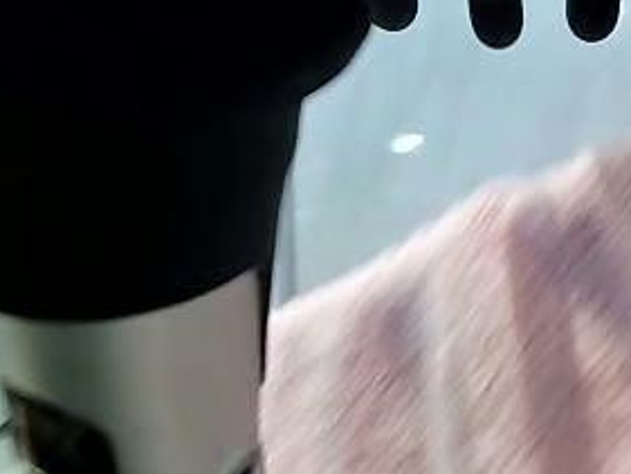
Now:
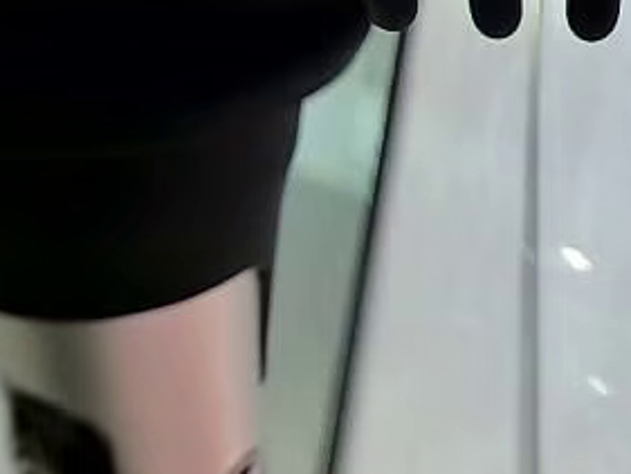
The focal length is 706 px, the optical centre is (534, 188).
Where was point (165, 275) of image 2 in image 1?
on the gripper
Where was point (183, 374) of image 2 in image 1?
on the gripper
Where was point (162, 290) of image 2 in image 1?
on the gripper
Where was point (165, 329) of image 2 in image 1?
on the gripper
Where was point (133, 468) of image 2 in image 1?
on the gripper
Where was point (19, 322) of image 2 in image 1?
on the gripper
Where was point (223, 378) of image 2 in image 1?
on the gripper
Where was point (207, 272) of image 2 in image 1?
on the gripper
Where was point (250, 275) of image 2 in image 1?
on the gripper
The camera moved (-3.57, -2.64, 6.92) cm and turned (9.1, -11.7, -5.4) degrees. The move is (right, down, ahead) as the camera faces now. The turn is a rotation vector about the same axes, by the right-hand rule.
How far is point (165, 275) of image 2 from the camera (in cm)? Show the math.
Same point in image 1: it moves with the camera, so can't triangulate
Estimated depth ≈ 6.2 cm
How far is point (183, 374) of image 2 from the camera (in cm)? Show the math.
Same point in image 1: it moves with the camera, so can't triangulate
Estimated depth ≈ 6.9 cm
